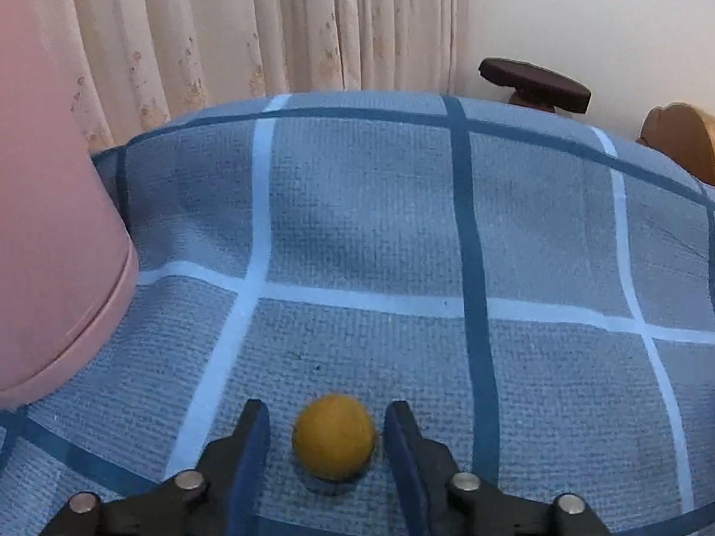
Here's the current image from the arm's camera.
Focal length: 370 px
Width of the small yellow fruit please. Give it in centimetres. Digits only.
=> 2.6
How far is the small yellow fruit at (334,436) from the blue checked cloth at (379,240) (centimetres)? Digits only.
=> 9.8
Say which is nearer to the lens: the small yellow fruit or the stool.
=> small yellow fruit
distance camera the blue checked cloth
Give it in centimetres. Digits only.
=> 16.8
